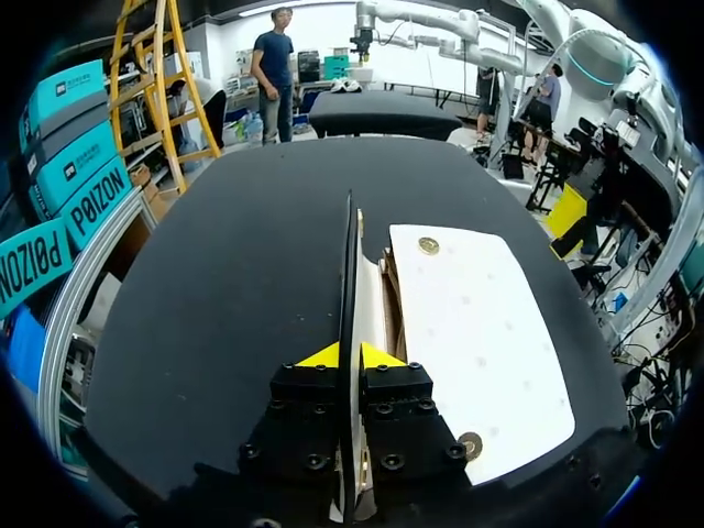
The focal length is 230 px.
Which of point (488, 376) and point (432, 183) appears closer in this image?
point (488, 376)

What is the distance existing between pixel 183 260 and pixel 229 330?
157mm

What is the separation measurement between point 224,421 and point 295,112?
172.77 inches

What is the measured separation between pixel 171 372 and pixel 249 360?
9.6 cm

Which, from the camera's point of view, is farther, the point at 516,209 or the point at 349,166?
the point at 349,166

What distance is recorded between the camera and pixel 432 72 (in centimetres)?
311.6

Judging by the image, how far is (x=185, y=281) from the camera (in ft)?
0.81

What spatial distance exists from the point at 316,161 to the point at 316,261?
12.10 inches

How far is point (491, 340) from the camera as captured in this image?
13.1 centimetres

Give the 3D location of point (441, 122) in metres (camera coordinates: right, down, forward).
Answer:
(0.406, -0.629, 0.855)

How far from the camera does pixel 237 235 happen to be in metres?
0.30

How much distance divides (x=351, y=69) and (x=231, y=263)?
14.640 ft

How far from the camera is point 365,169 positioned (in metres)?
0.44

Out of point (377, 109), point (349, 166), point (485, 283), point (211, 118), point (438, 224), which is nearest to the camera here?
point (485, 283)

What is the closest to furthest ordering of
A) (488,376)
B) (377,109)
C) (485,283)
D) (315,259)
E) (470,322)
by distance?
1. (488,376)
2. (470,322)
3. (485,283)
4. (315,259)
5. (377,109)

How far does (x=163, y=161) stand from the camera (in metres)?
2.29

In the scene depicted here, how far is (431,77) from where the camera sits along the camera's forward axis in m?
3.20

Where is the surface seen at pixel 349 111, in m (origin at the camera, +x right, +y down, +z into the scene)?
(-0.009, -0.669, 0.877)

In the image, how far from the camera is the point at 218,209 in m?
0.36

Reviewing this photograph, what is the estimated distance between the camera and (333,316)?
0.22 metres

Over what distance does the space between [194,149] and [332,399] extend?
11.539 feet

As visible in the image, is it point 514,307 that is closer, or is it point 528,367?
point 528,367

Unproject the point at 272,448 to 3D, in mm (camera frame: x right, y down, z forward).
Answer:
(-23, 53, 48)
